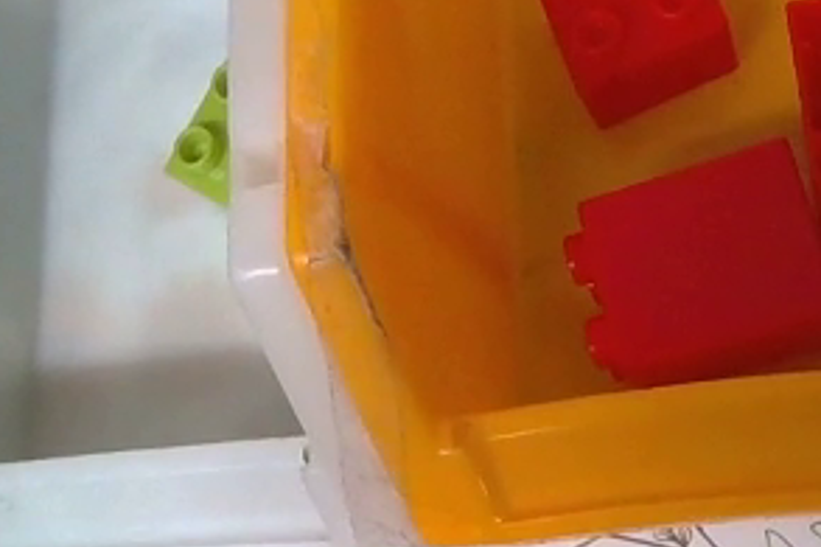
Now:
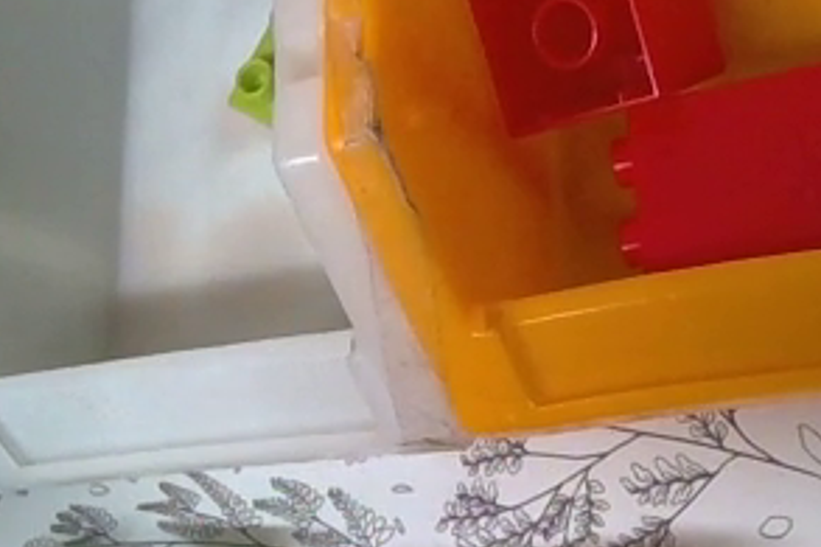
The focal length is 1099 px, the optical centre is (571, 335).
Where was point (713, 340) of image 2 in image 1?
[689, 461]
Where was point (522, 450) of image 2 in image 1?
out of view
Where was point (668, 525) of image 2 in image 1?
out of view
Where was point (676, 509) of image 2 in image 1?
out of view
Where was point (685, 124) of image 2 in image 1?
[659, 228]
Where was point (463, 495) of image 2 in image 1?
out of view
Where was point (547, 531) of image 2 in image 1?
out of view
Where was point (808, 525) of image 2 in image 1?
out of view
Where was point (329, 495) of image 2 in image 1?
out of view
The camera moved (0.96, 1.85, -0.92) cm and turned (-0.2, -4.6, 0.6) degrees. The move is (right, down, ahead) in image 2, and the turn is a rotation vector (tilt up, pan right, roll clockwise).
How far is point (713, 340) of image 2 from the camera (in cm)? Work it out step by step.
In image 1: (689, 461)
Lens distortion: small
Corrected for the turn = (689, 461) rotated by (0.2, 4.6, -0.6) degrees = (780, 457)
Parallax in y = 457 - 340 = 117 px
Pixels from centre = 457 - 335 = 122 px
Depth = (focal length * move down - pixels from centre * move ahead) / parallax = (1099 * 1.85 - 122 * (-0.92)) / 117 = (2033.15 - (-112.24)) / 117 = 2145.39 / 117 = 18.3 cm
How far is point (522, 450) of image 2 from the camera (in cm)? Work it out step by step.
In image 1: out of view, so can't triangulate
Depth: about 23.3 cm
